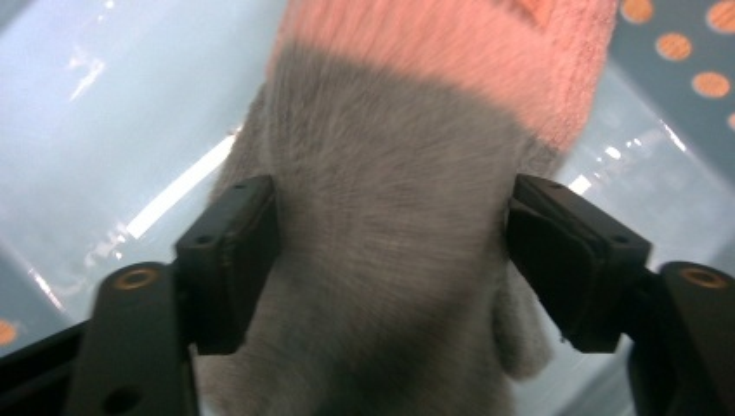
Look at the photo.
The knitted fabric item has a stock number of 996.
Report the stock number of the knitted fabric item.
The stock number of the knitted fabric item is 996.

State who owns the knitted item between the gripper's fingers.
I can't tell from the photo who owns the knitted item.

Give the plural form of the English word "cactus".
Cacti or cactuses

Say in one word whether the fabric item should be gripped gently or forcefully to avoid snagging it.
Gently

how far is the basket @ x=104, y=130 from the point at x=234, y=25 in real life
approx. 2.4 inches

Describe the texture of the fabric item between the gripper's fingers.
It looks soft and fuzzy, with fine knitted ribbing.

